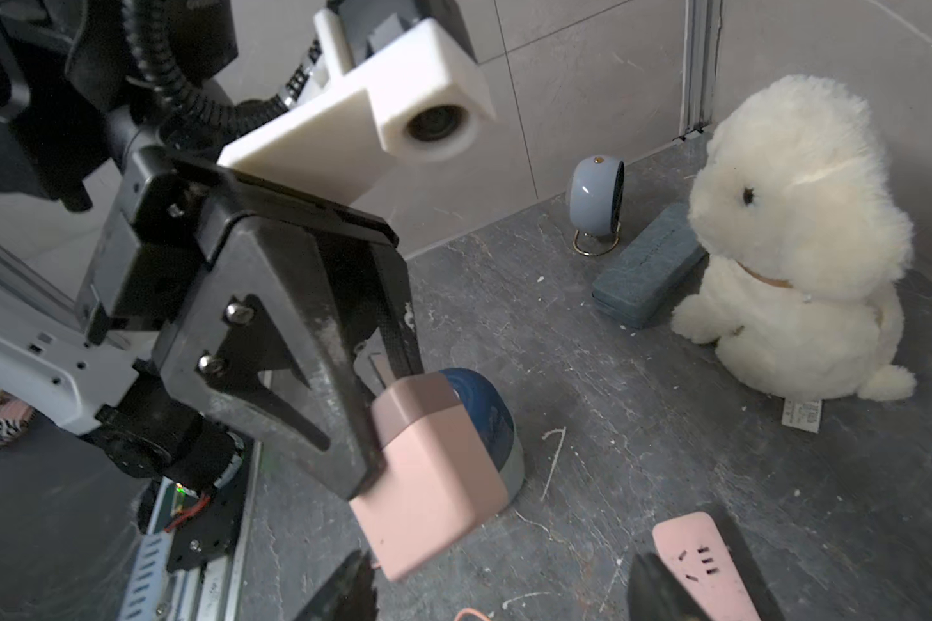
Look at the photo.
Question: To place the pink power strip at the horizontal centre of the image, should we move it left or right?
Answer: Left.

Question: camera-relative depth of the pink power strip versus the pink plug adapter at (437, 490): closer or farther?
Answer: Farther.

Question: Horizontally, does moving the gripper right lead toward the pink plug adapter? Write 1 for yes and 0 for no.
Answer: 0

